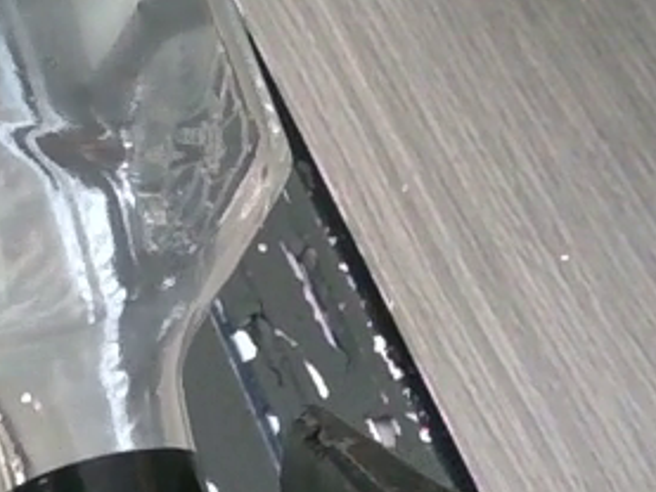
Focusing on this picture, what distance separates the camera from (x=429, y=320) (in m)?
0.322

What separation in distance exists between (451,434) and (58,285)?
20.8 cm

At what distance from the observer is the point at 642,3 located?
0.276 meters

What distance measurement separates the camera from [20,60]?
13.2cm

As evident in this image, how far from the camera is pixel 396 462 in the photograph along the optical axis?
0.119 m

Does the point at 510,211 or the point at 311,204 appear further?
the point at 311,204

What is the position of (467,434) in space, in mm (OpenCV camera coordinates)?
(39, 56, 317)

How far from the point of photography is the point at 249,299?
367mm

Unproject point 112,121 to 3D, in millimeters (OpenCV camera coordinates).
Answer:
(-29, -17, 137)

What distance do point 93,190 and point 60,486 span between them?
0.128 feet

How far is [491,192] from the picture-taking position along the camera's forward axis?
0.306 meters

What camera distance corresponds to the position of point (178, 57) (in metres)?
0.145

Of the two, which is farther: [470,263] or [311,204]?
[311,204]

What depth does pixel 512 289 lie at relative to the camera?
304mm

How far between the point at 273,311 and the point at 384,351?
4.6cm

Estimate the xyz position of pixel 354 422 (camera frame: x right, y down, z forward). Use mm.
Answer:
(7, 57, 342)

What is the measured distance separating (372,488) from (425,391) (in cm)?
21.9

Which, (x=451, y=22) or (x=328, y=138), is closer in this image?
(x=451, y=22)

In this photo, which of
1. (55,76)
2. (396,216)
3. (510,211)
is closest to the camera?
(55,76)

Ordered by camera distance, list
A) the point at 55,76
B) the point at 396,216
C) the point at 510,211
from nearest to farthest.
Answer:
the point at 55,76
the point at 510,211
the point at 396,216

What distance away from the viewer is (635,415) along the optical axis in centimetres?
28.5

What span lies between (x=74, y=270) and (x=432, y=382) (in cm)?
20.5
